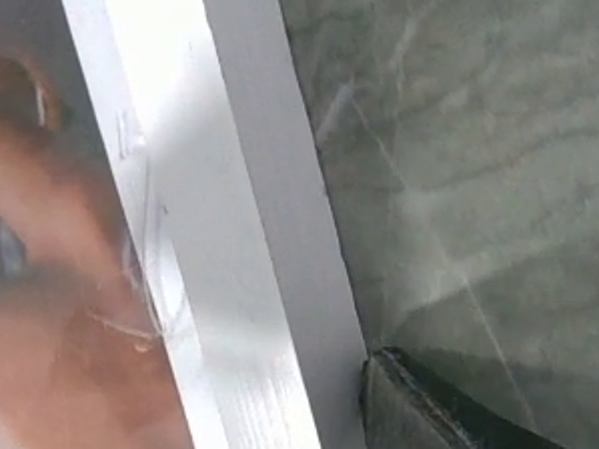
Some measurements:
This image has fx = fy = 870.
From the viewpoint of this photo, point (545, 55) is 127 mm away.
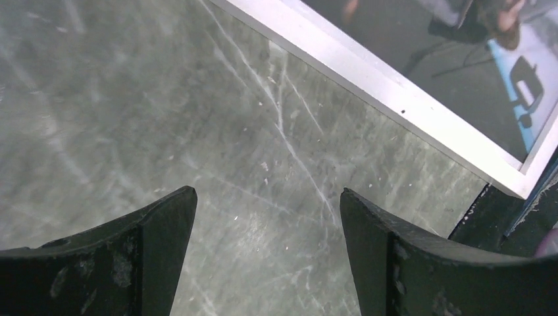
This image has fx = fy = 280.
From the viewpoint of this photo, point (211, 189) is 223 mm away.
